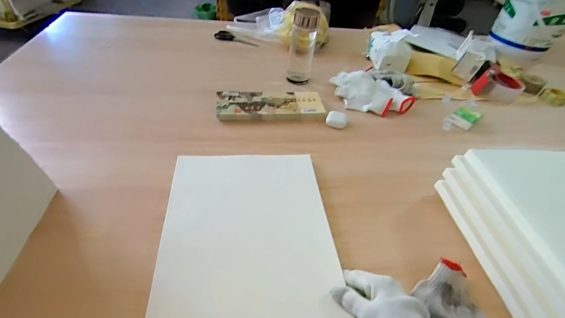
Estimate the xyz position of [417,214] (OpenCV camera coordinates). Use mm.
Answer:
(245, 100, 523)

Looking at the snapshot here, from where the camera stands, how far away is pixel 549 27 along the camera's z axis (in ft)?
3.342

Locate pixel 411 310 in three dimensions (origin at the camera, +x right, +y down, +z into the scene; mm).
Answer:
(146, 171, 325)

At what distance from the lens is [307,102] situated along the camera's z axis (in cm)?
71.3

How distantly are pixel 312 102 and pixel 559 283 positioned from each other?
53.7 cm

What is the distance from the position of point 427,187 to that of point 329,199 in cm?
20.3

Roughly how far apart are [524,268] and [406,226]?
0.525 ft

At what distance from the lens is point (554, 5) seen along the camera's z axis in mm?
995

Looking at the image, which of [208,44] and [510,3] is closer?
[208,44]

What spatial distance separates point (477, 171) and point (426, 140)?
0.224 m

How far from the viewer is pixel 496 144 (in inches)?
27.06

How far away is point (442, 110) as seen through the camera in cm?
79.3

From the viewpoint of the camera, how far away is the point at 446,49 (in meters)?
1.068

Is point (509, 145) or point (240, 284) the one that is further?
point (509, 145)

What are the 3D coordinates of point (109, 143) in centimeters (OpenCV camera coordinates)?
(-34.1, -3.0, 56.1)

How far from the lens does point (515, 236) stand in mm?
403

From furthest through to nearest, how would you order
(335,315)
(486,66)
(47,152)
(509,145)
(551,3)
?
(551,3) > (486,66) > (509,145) > (47,152) > (335,315)

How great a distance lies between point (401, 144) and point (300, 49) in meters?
0.341

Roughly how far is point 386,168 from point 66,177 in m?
0.611

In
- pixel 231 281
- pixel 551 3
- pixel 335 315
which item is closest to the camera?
pixel 335 315

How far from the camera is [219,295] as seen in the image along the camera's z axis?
39.0 centimetres

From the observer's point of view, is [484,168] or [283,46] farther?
[283,46]

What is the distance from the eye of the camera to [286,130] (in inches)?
26.69
